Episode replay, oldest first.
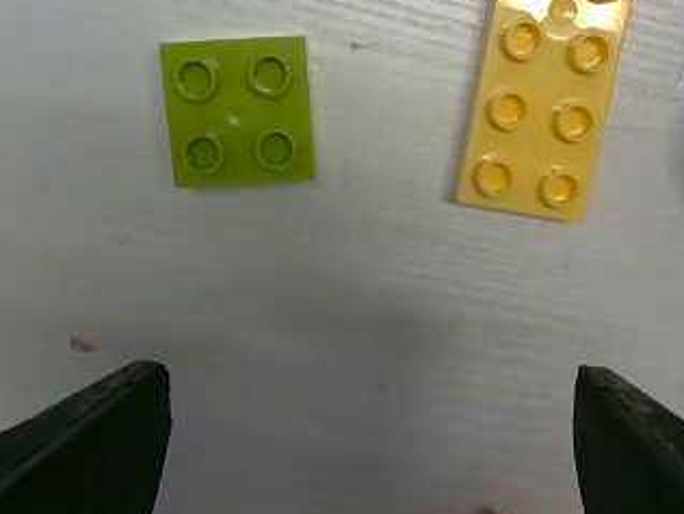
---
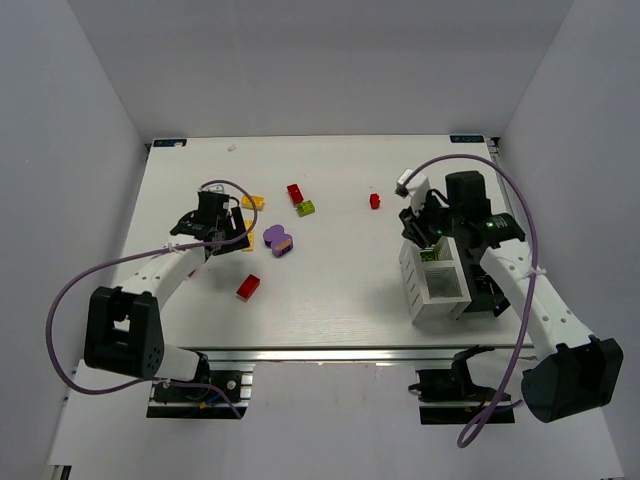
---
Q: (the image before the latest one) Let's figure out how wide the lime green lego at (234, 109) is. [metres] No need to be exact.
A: 0.03 meters
